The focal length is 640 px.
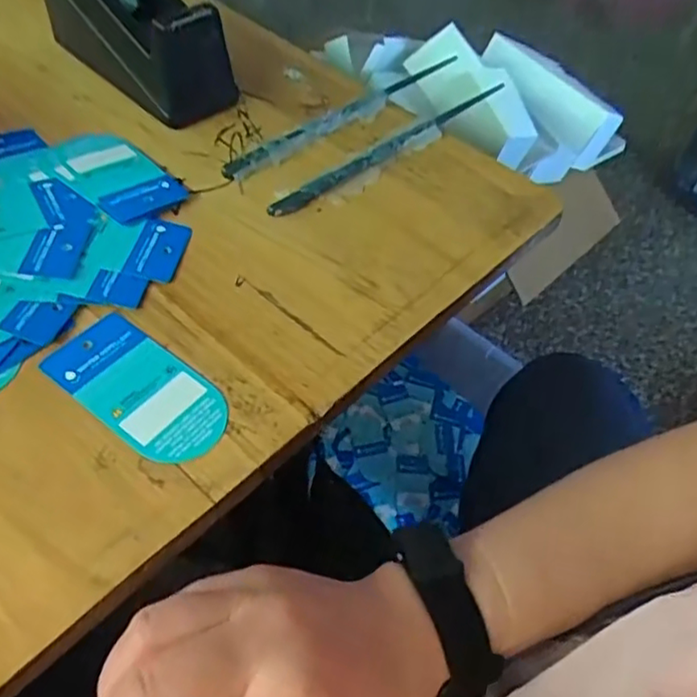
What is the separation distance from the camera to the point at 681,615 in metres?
0.24

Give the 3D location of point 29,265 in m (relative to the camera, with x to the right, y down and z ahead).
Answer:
(-0.168, -0.044, 0.339)

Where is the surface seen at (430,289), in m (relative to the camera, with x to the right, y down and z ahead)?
(0.046, -0.034, 0.365)

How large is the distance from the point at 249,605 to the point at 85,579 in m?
0.07

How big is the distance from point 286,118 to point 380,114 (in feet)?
0.23

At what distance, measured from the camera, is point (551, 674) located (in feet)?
0.88

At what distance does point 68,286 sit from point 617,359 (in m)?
1.20

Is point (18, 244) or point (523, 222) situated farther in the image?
point (523, 222)

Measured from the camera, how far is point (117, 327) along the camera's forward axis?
0.33 m

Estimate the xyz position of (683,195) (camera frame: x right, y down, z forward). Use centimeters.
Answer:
(87.3, -39.9, 167.6)

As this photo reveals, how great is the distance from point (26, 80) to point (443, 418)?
27.79 inches

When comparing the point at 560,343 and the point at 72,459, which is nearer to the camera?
the point at 72,459

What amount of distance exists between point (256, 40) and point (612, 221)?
2.834ft

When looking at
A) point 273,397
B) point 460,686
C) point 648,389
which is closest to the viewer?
point 460,686

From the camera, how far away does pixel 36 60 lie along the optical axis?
48.3cm

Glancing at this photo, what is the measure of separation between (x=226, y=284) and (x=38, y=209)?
0.12 metres

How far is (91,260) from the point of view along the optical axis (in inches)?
13.82

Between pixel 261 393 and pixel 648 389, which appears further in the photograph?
pixel 648 389

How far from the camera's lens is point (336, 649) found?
0.23 m

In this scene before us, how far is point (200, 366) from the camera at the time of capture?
320 mm

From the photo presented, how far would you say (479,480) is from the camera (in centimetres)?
72.4

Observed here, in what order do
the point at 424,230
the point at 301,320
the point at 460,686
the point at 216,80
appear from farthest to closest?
the point at 216,80, the point at 424,230, the point at 301,320, the point at 460,686

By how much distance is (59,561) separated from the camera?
25.8 centimetres
